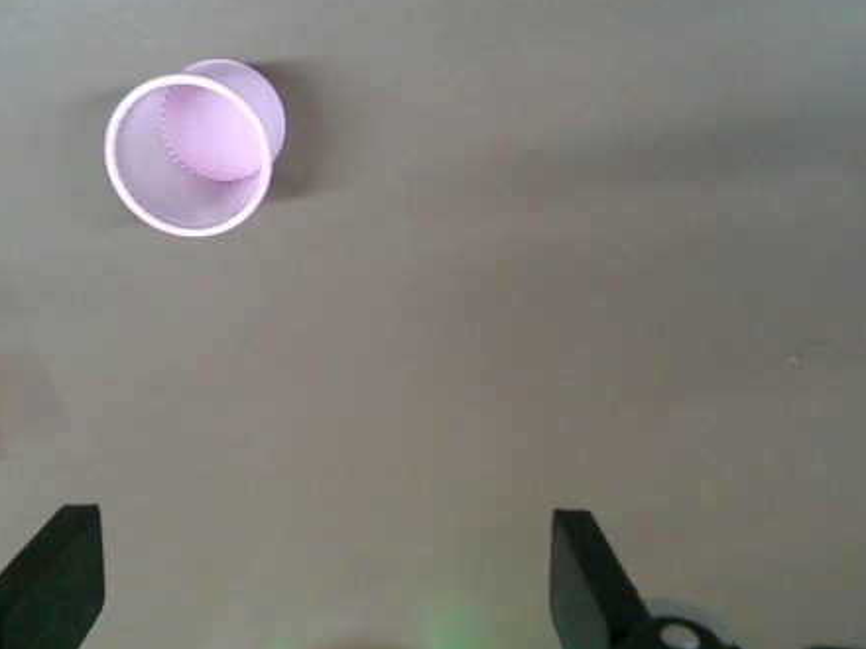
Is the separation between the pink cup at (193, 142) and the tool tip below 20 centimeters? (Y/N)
N.

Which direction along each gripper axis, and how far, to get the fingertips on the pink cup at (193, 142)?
Left: 10.8 centimeters, then up: 11.4 centimeters, then forward: 33.9 centimeters.

